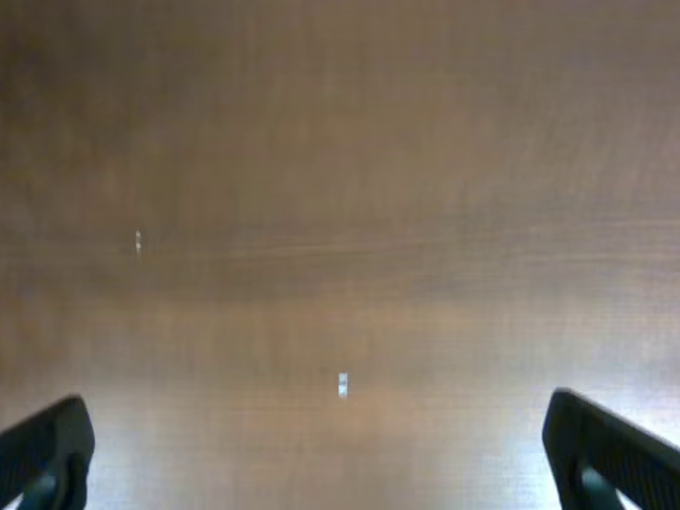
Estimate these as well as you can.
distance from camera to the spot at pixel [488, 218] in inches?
~10.2 inches
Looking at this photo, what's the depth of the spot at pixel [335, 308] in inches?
~10.1 inches
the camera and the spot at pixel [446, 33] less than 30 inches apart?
yes
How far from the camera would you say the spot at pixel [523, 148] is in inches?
~10.3 inches
